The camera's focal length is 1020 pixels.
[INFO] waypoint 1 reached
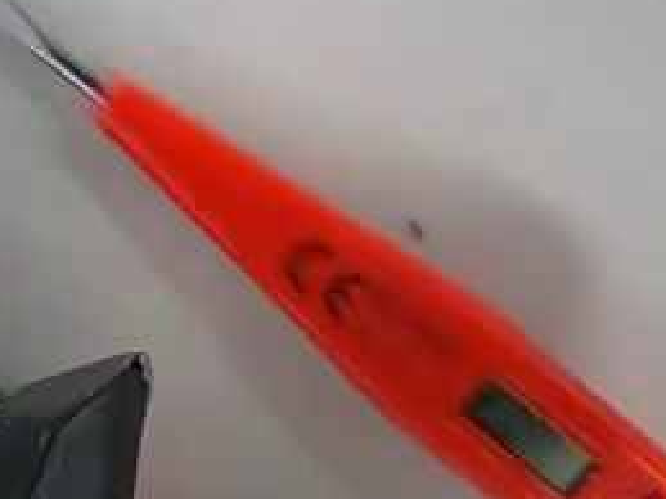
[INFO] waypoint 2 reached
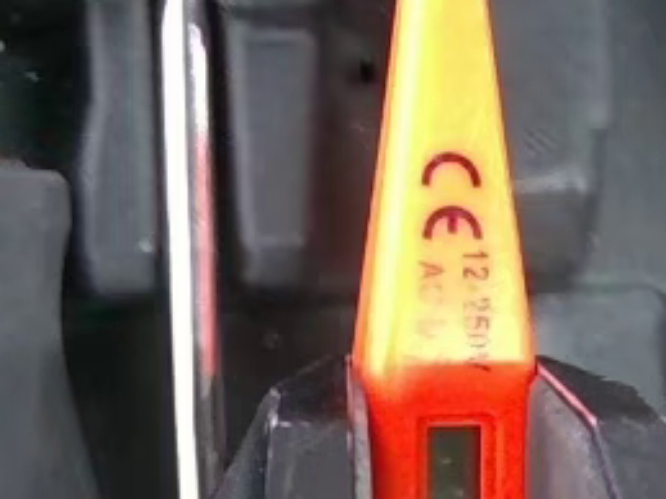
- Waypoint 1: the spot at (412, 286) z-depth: 10.7 cm
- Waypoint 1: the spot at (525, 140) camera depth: 11.6 cm
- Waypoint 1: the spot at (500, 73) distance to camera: 11.5 cm
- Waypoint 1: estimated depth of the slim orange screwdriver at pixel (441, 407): 10.8 cm
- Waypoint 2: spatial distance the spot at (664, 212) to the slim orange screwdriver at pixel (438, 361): 4.9 cm
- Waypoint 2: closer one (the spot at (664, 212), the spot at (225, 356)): the spot at (225, 356)
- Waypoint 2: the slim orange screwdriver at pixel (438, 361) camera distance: 8.9 cm
